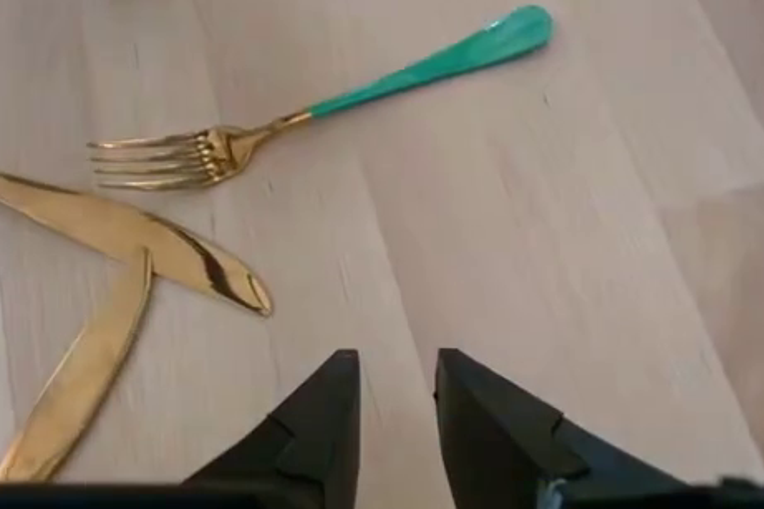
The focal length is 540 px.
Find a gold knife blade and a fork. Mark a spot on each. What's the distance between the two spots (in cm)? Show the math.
Gold knife blade: pixel (80, 380), depth ≈ 18.9 cm
Fork: pixel (188, 161), depth ≈ 20.5 cm
Gap in the image plane ≈ 8.7 cm
Depth gap = 20.5 - 18.9 = 1.6 cm
Straight-line distance = √(gap in the image plane² + depth gap²) = √(8.7² + 1.6²) = 8.8 cm
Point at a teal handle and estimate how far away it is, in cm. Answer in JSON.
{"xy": [519, 32], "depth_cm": 20.6}
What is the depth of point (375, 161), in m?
0.20
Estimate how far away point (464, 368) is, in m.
0.09
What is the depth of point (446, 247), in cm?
19.0
